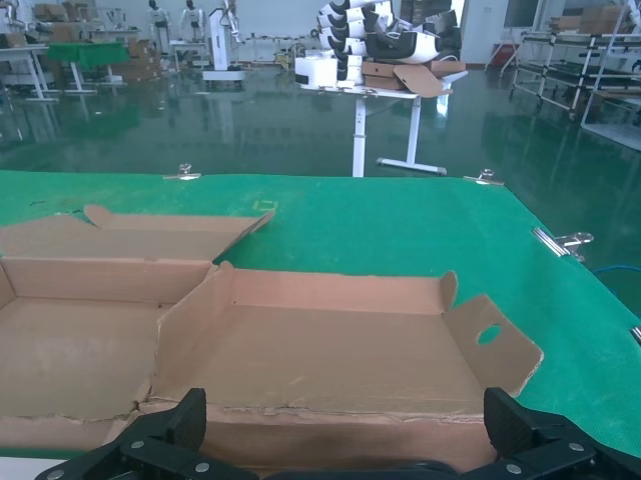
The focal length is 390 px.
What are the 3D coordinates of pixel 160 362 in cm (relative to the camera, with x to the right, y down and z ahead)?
(-11.2, 8.4, 27.1)

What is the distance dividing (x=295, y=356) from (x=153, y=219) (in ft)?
1.222

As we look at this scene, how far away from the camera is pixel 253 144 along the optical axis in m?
2.961

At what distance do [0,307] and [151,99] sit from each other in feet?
14.370

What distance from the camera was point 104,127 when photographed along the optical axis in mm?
3407

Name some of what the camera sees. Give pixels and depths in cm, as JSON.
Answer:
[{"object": "lid panel", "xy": [331, 350], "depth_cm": 34.8}]

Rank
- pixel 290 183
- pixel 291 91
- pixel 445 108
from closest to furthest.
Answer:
pixel 290 183
pixel 445 108
pixel 291 91

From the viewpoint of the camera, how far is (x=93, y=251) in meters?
0.435

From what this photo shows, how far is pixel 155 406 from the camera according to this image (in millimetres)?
249

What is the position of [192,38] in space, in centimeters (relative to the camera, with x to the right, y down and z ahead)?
(-161.2, -253.1, 483.6)

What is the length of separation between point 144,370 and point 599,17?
449.8 centimetres

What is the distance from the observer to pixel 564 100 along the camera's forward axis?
3.796 meters

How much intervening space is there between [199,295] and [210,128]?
3.259 metres

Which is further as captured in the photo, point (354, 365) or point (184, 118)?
point (184, 118)

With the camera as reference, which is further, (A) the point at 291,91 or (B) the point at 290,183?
(A) the point at 291,91

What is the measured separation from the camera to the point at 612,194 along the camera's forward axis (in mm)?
2232

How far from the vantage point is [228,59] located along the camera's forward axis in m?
4.555

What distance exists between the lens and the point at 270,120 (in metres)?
3.509
